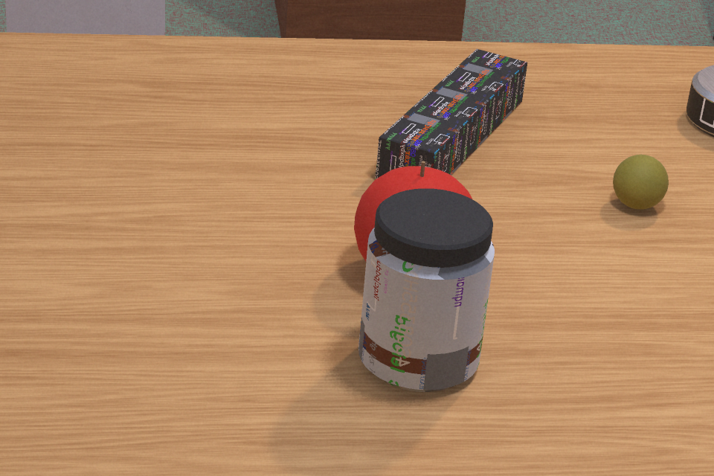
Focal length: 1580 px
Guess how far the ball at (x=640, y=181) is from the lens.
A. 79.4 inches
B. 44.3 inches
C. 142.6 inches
B.
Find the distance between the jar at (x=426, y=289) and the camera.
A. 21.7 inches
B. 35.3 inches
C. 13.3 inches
B.
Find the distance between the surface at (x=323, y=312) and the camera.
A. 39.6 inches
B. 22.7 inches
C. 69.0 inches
A.
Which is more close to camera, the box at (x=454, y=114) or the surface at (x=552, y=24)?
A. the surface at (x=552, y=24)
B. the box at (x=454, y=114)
B.
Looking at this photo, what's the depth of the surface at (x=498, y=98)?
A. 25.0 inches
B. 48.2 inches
B.
